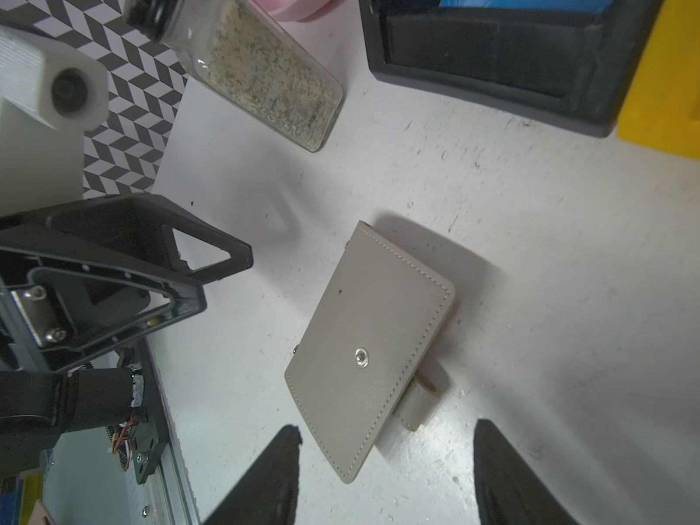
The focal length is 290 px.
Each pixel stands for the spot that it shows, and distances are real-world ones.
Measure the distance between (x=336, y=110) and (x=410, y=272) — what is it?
0.468 feet

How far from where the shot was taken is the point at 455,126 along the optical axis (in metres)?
0.151

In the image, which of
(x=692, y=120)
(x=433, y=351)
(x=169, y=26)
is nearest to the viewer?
(x=692, y=120)

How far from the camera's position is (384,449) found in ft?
0.474

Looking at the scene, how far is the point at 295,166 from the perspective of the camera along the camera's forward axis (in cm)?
24.4

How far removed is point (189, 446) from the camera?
0.939 ft

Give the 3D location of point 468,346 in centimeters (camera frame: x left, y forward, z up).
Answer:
(-5.4, 12.6, -3.5)

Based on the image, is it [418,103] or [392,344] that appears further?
[418,103]

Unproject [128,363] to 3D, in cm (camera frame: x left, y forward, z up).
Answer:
(29.6, 41.7, -13.0)

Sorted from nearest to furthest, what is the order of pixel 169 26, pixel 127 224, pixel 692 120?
pixel 692 120 → pixel 169 26 → pixel 127 224

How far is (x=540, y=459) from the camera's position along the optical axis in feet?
0.333

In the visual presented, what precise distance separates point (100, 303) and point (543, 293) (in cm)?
22.1

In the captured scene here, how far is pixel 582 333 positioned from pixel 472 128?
0.100m

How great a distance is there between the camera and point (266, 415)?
8.50 inches

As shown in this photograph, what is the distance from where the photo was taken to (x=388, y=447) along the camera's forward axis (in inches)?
5.65

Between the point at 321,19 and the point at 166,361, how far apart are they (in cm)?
37.2

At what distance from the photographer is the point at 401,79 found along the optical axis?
0.453 ft

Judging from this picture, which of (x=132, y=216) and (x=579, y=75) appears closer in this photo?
(x=579, y=75)

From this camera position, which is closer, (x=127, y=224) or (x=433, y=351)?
(x=433, y=351)

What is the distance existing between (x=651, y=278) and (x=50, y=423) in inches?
18.82

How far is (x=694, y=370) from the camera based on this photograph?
0.079m

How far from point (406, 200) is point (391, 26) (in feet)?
0.244

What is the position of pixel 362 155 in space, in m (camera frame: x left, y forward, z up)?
(-0.010, 0.194, 0.065)
